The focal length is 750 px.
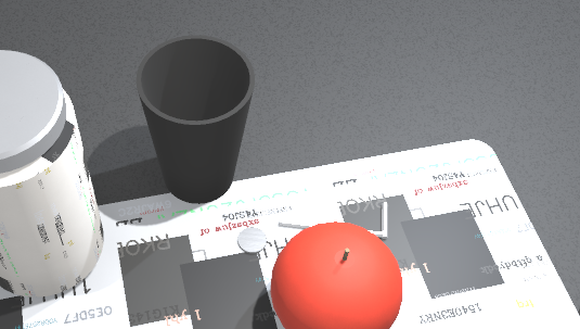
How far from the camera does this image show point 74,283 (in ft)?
1.55

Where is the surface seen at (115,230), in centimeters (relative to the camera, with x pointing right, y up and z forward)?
(-11.9, -4.5, 50.5)

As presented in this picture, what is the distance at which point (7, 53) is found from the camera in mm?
388

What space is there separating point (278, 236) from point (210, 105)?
101 mm

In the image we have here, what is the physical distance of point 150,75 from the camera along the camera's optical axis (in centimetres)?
46.7

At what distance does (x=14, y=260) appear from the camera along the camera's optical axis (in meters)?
0.42

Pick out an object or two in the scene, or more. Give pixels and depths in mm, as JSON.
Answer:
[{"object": "coin", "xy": [252, 240], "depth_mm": 508}, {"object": "jar", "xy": [13, 169], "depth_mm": 362}]

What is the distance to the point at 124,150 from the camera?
54.5 cm

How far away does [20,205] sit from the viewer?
382 mm

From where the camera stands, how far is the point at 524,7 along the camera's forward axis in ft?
2.18

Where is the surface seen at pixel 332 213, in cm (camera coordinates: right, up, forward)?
(2.9, -3.4, 52.8)

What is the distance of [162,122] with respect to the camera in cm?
43.9
